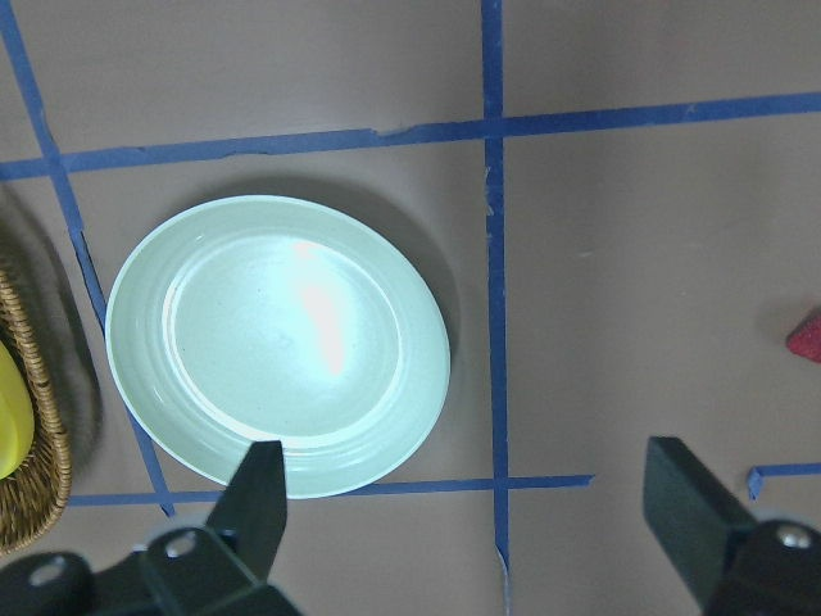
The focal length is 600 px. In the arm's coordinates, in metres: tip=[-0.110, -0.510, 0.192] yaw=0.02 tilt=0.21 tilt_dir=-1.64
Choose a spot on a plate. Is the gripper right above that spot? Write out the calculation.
Plate: at (270, 320)
Spot straight below the gripper: (453, 237)
Error right in the picture ≈ -0.108 m
Error up in the picture ≈ -0.047 m
Picture right, in the arm's axes = (cos(yaw), sin(yaw)) = (cos(0.02), sin(0.02)) = (1.000, 0.020)
Picture up, in the arm's axes = (-sin(yaw), cos(yaw)) = (-0.020, 1.000)
Move = error right * picture right + error up * picture up = -0.108 * (1.000, 0.020) + (-0.047) * (-0.020, 1.000) = (-0.107, -0.049) m
New position = tip + move = (-0.110, -0.510) + (-0.107, -0.049) = (-0.217, -0.559) m
Distance to move = sqrt((-0.107)^2 + (-0.049)^2) = 0.118 m
Lined up (within 0.02 m)? 0.118 >= 0.02, so no
